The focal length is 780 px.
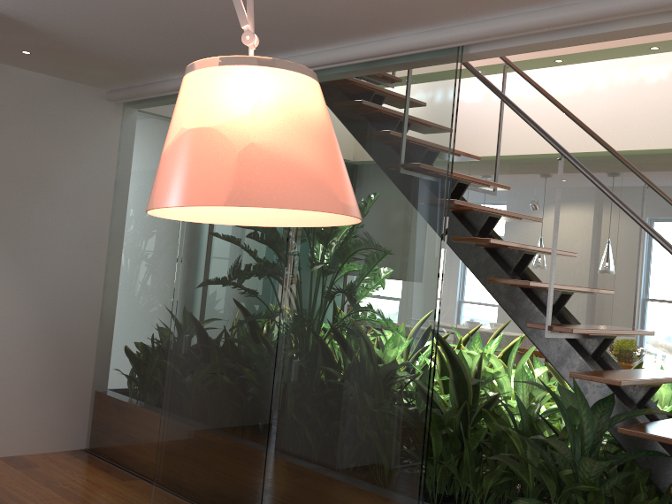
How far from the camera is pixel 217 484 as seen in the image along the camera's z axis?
4068mm

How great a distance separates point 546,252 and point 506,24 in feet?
3.88

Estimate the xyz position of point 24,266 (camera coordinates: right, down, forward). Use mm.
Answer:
(-1906, 90, 4706)

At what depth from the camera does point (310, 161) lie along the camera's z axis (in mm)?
1163

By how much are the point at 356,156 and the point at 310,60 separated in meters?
0.53

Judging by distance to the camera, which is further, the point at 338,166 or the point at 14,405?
the point at 14,405

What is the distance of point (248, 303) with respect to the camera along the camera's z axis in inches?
158

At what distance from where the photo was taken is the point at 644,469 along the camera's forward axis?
310cm

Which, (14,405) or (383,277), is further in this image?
(14,405)

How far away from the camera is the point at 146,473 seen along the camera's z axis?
4579mm

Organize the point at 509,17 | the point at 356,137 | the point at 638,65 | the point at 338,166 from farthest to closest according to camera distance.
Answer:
the point at 638,65 > the point at 356,137 > the point at 509,17 > the point at 338,166

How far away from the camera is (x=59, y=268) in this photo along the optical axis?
487cm

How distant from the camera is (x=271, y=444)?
382 centimetres

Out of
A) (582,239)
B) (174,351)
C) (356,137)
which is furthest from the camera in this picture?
(582,239)

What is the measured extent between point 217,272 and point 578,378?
1.98 m

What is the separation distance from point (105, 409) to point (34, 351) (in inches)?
23.0

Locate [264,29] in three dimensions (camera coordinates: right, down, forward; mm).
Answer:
(-315, -984, 3428)

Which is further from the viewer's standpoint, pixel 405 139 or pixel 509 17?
pixel 405 139

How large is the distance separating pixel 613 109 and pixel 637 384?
2698 millimetres

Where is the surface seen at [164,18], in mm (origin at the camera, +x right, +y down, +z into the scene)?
(-755, -1027, 3376)

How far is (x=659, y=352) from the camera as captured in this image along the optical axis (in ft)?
16.6

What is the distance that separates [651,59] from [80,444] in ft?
14.5

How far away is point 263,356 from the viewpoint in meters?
3.91
